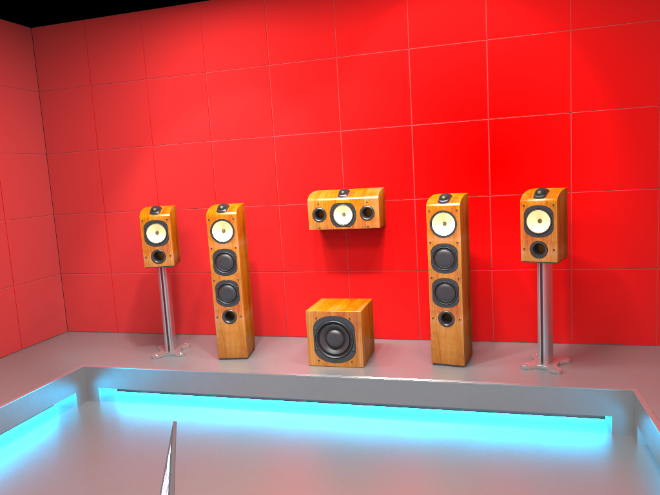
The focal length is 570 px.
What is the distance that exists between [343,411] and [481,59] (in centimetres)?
240

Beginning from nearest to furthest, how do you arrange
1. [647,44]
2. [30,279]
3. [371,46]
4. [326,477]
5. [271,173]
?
1. [326,477]
2. [647,44]
3. [371,46]
4. [271,173]
5. [30,279]

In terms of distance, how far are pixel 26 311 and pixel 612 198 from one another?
4314mm

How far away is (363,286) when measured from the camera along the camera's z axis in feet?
13.5

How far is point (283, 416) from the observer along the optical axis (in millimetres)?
3503

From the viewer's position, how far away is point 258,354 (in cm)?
394

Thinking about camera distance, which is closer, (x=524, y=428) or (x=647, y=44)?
(x=524, y=428)

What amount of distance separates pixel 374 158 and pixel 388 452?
195 cm

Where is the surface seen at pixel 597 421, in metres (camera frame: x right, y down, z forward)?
(1.49, 0.97, 3.19)

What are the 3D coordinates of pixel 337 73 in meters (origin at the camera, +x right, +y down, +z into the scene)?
(0.05, -1.21, 3.96)

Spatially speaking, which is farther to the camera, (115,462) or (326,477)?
(115,462)

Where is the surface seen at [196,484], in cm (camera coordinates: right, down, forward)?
(-65, 115, 278)

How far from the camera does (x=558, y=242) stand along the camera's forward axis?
10.5 ft

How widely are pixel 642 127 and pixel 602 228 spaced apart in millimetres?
653

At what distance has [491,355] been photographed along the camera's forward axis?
12.0ft

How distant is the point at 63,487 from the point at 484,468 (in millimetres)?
2068

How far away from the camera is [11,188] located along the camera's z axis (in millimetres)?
4351

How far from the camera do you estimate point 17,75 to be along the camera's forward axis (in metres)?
4.42

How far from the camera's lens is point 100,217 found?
4639 millimetres

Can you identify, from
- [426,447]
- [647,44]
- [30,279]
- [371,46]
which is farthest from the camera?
[30,279]

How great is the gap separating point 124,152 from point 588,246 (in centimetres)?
346

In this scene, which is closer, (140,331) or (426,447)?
(426,447)

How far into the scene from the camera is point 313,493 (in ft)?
8.67
